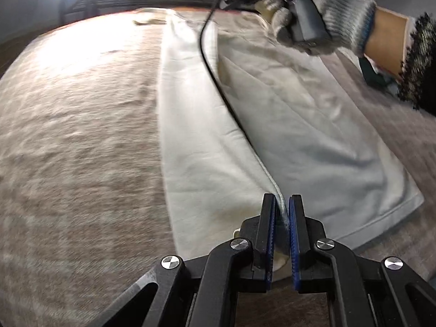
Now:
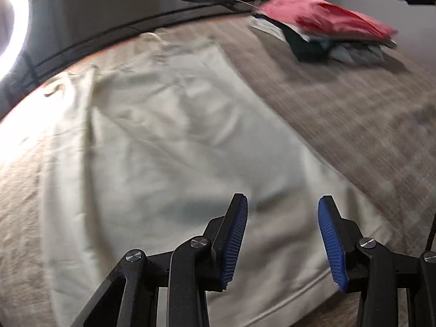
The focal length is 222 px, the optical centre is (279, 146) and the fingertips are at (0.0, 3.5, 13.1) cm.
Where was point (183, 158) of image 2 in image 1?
[310, 120]
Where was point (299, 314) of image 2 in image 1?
[382, 230]
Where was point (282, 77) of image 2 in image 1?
[359, 92]
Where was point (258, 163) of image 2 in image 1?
[357, 139]
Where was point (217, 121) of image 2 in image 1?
[328, 105]
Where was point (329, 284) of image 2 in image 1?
[395, 216]
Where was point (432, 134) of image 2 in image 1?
out of view
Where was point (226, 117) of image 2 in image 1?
[334, 105]
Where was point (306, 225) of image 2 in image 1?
[382, 181]
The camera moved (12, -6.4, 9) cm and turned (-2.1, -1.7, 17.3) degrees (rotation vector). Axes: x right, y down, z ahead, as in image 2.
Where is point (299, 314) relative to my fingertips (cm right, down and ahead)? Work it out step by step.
Match in image 1: (382, 230)
Lens distortion: too large to triangulate
Depth by eye ≈ 11.2 cm
Right of the camera ≈ 1.2 cm
Down from the camera ≈ 10.9 cm
From the fingertips = (right, down, depth) - fingertips = (1.2, 10.9, 11.2) - (0.0, 3.5, 13.1) = (1.2, 7.4, -1.9) cm
Between the fingers? no
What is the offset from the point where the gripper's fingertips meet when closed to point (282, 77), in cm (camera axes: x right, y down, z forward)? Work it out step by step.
Match in image 1: (359, 92)
Lens distortion: too large to triangulate
Depth by eye ≈ 30.0 cm
Right of the camera ≈ 0.3 cm
Down from the camera ≈ -9.6 cm
From the fingertips = (right, down, depth) - fingertips = (0.3, -9.6, 30.0) - (0.0, 3.5, 13.1) = (0.3, -13.1, 16.9) cm
Between the fingers? no
